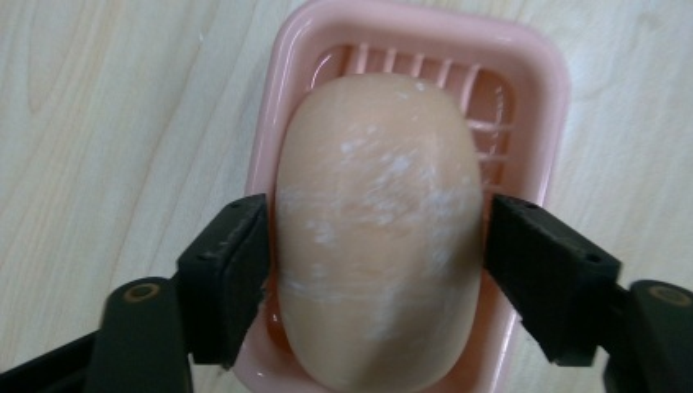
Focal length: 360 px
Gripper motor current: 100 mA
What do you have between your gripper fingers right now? The gripper's black fingers are on either side of a bar of soap.
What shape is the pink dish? The pink dish is a rectangle with rounded corners.
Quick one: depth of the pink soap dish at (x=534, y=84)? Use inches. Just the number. 4.1
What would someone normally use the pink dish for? It is normally used to hold a bar of soap and let it drain between uses.
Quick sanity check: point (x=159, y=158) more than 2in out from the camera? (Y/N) Y.
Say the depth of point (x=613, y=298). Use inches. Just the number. 2.6
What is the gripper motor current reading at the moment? The gripper motor current is 100 mA.
